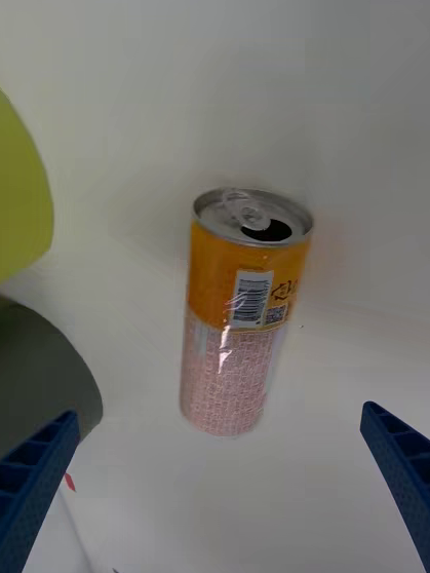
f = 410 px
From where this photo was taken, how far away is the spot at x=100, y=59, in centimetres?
Around 21.6 centimetres.
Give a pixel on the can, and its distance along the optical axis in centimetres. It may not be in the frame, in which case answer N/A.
x=242, y=321, 17.5 centimetres
